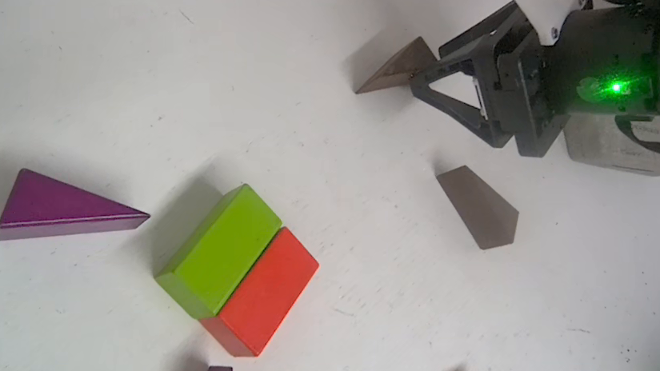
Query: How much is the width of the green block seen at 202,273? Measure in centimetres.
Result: 3.2 cm
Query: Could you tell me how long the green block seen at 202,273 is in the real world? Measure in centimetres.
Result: 6.4 cm
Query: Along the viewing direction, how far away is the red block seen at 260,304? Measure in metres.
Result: 0.272 m
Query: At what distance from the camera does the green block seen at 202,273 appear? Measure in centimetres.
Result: 26.1 cm
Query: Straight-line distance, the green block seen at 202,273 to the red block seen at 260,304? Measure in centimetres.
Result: 3.4 cm
